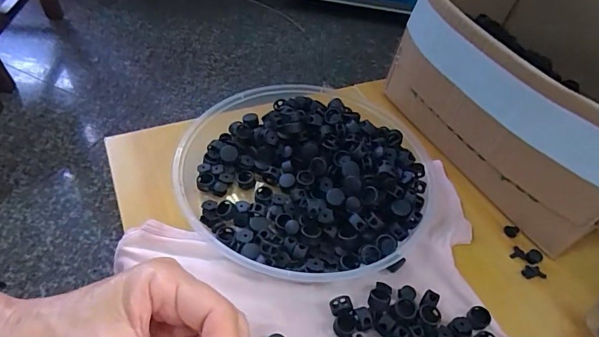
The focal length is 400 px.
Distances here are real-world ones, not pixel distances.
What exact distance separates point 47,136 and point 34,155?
0.065 metres

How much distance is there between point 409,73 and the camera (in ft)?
1.494

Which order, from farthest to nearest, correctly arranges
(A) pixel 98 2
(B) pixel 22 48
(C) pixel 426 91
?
(A) pixel 98 2 → (B) pixel 22 48 → (C) pixel 426 91

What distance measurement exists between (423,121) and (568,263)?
199mm

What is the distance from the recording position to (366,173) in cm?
36.6

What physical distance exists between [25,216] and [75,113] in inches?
13.52

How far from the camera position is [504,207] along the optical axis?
393mm

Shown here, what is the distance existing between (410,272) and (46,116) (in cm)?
110.8

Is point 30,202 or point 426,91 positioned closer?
point 426,91

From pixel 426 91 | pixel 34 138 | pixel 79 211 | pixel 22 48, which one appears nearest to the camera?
pixel 426 91

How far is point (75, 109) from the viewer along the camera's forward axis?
1.147 meters

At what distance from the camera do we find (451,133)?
41.7cm

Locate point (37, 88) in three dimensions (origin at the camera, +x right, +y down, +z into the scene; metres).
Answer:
(-0.763, -0.232, 1.193)

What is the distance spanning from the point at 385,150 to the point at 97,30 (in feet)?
4.436

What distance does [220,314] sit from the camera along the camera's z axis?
0.188 meters

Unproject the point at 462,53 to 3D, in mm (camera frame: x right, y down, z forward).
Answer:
(143, -100, 356)

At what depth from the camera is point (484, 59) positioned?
1.109 feet

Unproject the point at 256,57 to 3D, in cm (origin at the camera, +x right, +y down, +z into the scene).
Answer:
(-15.4, -39.4, 145.7)

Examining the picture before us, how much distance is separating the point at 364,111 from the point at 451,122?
92 mm

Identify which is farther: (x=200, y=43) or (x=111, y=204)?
(x=200, y=43)

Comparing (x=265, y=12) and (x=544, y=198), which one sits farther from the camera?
(x=265, y=12)

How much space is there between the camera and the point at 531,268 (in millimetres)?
365

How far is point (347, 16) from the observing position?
1.601 m
